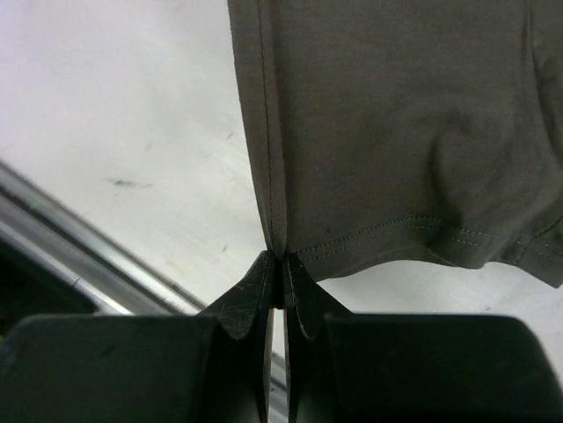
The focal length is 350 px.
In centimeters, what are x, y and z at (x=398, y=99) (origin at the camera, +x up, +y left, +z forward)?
(6.1, -6.2, 17.6)

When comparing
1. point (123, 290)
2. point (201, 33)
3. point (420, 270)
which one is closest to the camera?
point (201, 33)

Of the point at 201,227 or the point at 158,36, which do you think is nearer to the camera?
the point at 158,36

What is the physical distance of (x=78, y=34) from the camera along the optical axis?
0.577 feet

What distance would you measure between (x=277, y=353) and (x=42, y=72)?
216 mm

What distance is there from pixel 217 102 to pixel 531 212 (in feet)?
0.557

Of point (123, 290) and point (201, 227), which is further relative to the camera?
point (123, 290)

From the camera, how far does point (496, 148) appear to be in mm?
172

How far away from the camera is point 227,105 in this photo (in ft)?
0.579

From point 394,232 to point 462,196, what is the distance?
0.129ft

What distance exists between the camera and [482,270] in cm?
18.5

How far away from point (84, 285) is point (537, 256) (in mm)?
270

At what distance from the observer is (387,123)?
0.180 metres

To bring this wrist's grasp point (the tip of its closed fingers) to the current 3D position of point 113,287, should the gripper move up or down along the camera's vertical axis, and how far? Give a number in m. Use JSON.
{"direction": "down", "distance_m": 0.029}

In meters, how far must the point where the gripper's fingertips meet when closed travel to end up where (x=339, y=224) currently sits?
0.055

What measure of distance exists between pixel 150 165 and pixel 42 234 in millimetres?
99

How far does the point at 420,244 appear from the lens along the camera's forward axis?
18.8 centimetres

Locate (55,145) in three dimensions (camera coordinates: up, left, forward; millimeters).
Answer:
(42, 130, 200)

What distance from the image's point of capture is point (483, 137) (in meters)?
0.173

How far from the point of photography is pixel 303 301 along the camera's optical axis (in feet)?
0.292

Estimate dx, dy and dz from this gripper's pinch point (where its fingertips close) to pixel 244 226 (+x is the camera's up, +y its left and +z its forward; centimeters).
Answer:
(1.4, 1.6, 4.9)

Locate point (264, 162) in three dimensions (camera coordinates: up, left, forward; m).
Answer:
(0.028, 0.007, 0.176)

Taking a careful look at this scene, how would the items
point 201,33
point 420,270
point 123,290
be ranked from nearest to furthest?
point 201,33 < point 420,270 < point 123,290

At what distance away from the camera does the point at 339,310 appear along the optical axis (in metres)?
0.084

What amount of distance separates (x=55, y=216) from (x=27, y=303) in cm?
6.8

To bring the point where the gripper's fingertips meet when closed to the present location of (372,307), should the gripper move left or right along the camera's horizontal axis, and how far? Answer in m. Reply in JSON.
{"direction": "right", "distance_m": 0.059}

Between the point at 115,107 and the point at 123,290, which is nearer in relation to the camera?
the point at 115,107
